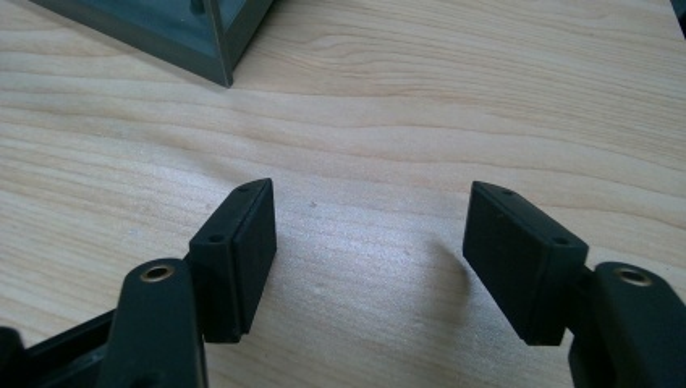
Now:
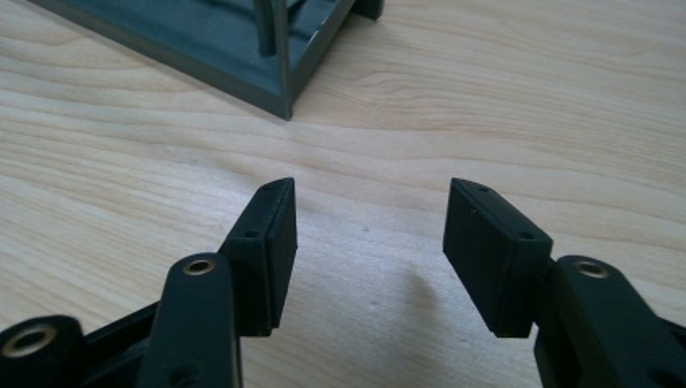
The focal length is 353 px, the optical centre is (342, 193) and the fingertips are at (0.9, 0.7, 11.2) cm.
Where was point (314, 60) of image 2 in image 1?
[256, 21]
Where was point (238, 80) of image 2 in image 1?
[170, 42]
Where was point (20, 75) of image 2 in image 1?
out of view
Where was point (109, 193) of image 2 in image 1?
[12, 172]
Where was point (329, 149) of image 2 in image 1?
[274, 118]
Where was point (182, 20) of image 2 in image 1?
out of view
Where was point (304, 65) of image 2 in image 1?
[243, 24]
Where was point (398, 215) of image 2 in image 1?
[349, 188]
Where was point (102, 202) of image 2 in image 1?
[3, 183]
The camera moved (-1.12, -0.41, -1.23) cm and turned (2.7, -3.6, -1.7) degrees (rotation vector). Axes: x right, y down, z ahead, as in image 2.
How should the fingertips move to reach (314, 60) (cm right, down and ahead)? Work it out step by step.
Same point in image 1: (256, 21)
Lens distortion: small
Corrected for the turn = (256, 21) rotated by (-2.7, 3.6, 1.7) degrees = (285, 41)
Disparity in x = 285 − 314 = -29 px
Pixels from centre = 285 − 342 = -57 px
Depth = (focal length × move right − pixels from centre × move ahead) / disparity = (353 × (-1.12) − (-57) × (-1.23)) / (-29) = (-395.36 − 70.11) / (-29) = -465.47 / (-29) = 16.1 cm
Right of the camera = (x − centre x) × depth / focal length = (314 − 342) × 16.1 / 353 = -1.3 cm
Down from the camera = (y − centre y) × depth / focal length = (60 − 193) × 16.1 / 353 = -6.1 cm
Offset = (right, down, depth) − fingertips = (-1.3, -6.1, 16.1) − (0.9, 0.7, 11.2) = (-2.2, -6.8, 4.9) cm
Would the fingertips close on that exact spot? no
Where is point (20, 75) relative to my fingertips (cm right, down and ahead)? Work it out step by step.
Same point in image 1: out of view, so can't triangulate
Depth by eye ≈ 16.5 cm
Right of the camera ≈ -15.2 cm
Down from the camera ≈ -5.6 cm
Offset = (right, down, depth) − fingertips = (-15.2, -5.6, 16.5) − (0.9, 0.7, 11.2) = (-16.1, -6.3, 5.3) cm
Would the fingertips close on that exact spot? no
